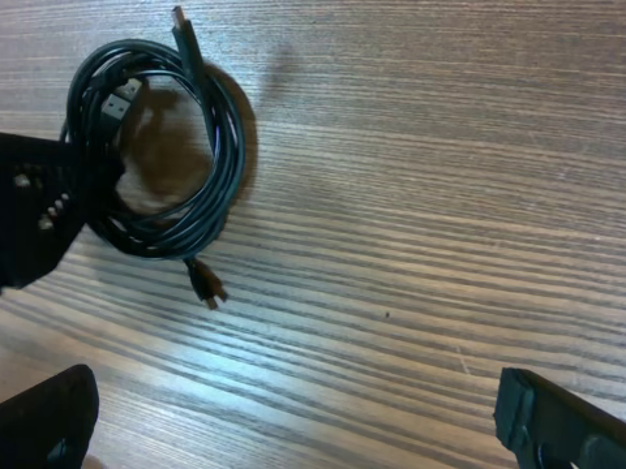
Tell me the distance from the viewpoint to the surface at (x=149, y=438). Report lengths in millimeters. Depth: 292 millimeters.
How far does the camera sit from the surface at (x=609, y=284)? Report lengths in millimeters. 182 millimeters from the camera.
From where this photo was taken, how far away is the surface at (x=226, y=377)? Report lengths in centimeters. It's roughly 26.0 centimeters from the lens.
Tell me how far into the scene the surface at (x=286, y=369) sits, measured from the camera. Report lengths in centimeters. Maybe 24.4 centimeters.
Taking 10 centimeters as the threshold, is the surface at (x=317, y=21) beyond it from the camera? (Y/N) Y
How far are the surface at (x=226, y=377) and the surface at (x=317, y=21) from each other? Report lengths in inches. My estimate is 8.2 inches.
